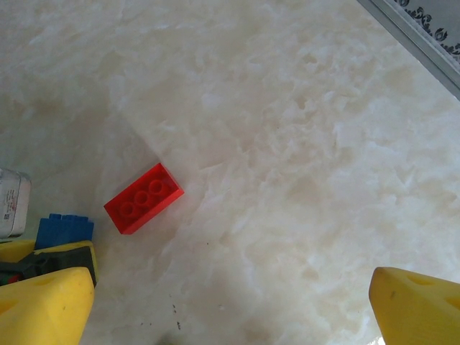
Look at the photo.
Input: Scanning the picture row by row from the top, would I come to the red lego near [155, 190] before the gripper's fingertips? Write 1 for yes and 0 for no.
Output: 1
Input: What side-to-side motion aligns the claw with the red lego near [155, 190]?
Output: 6.6cm to the left
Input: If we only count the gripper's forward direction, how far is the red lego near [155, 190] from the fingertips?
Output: ~15.3cm
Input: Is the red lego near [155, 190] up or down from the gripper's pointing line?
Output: down
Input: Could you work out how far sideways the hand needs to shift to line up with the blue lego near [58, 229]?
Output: 14.7cm to the left
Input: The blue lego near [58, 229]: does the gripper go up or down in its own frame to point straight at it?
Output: down
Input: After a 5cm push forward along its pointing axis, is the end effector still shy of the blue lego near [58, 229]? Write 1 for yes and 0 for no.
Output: 1
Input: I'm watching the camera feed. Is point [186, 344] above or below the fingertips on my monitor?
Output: below
